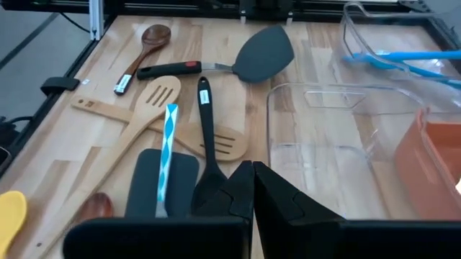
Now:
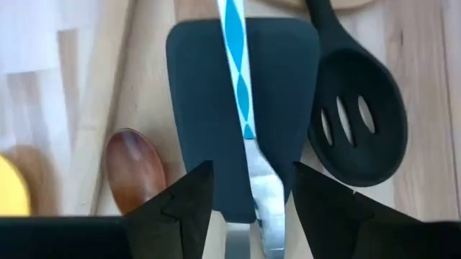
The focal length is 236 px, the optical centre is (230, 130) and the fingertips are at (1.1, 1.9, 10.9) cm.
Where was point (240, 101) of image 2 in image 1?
[160, 182]
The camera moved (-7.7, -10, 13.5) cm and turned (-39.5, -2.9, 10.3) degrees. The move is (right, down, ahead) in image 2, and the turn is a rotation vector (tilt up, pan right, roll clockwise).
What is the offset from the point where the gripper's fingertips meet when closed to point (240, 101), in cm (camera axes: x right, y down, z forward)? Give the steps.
Match in image 1: (160, 182)
Lens distortion: small
Corrected for the turn = (160, 182) rotated by (39.5, 2.9, -10.3) degrees = (164, 23)
Shift in y = 23 - 101 = -78 px
Pixels from centre = 23 - 130 = -107 px
Depth = (focal length * move down - pixels from centre * move ahead) / shift = (236 * (-10) - (-107) * 13.5) / (-78) = (-2360 - (-1444.5)) / (-78) = -915.5 / (-78) = 11.7 cm
Right of the camera = (x - centre x) * depth / focal length = (240 - 230) * 11.7 / 236 = 0.5 cm
Down from the camera = (y - centre y) * depth / focal length = (101 - 130) * 11.7 / 236 = -1.4 cm
From the fingertips = (right, down, depth) - fingertips = (0.5, -1.4, 11.7) - (1.1, 1.9, 10.9) = (-0.6, -3.3, 0.8) cm
If I closed now, would that point be between the fingertips? no
